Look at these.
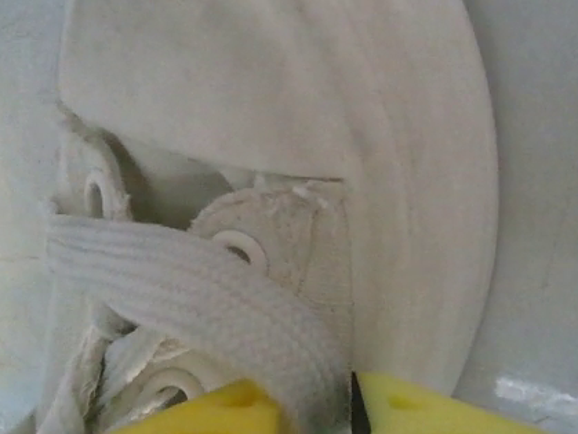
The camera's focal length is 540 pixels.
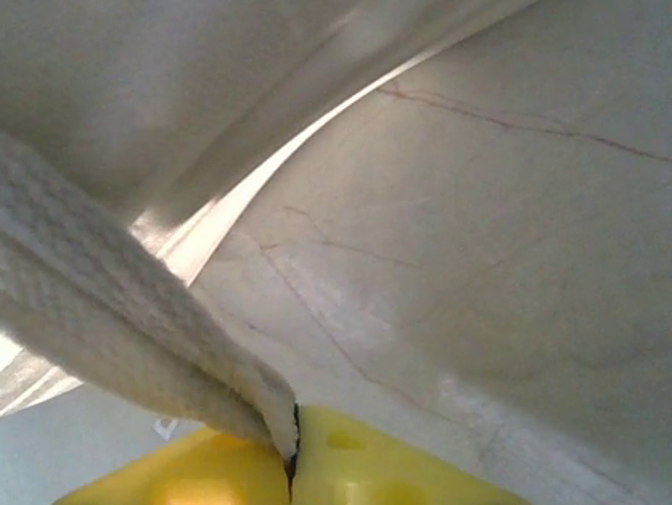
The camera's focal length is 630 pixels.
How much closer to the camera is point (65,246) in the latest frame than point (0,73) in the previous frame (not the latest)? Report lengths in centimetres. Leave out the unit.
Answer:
14.7
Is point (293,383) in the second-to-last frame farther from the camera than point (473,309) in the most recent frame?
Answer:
No.
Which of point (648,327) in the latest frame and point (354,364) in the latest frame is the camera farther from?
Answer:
point (354,364) in the latest frame
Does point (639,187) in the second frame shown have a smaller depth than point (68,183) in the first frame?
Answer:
Yes.
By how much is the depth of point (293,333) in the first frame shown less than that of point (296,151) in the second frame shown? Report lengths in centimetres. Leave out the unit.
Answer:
2.8
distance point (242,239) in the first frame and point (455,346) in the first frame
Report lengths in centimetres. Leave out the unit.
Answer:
5.3
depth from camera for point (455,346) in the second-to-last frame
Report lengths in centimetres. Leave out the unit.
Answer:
11.2
